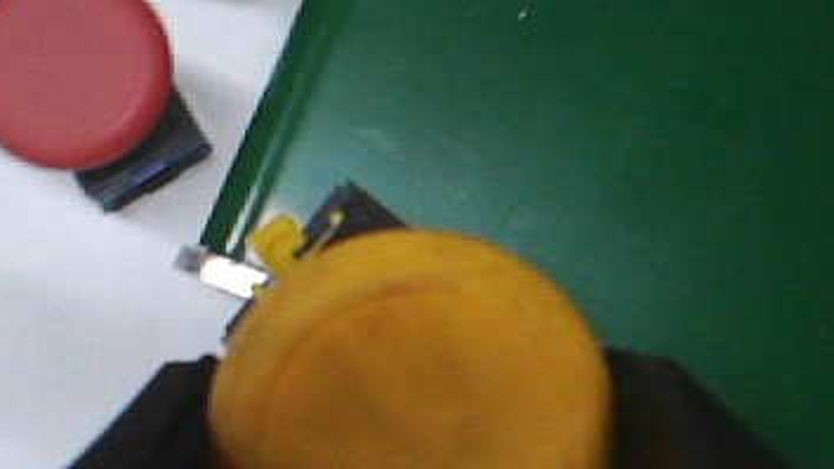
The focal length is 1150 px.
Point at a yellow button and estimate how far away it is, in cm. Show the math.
Pixel: (413, 423)
Edges: (215, 437), (611, 437)
Span in the image = 611 - 215 = 396 px
Physical span ~ 3.8 cm
Depth = focal length * physical span / span in the image = 1150 * 3.8 / 396 = 11.0 cm
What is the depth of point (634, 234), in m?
0.226
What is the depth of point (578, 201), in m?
0.226
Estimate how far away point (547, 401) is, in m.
0.108
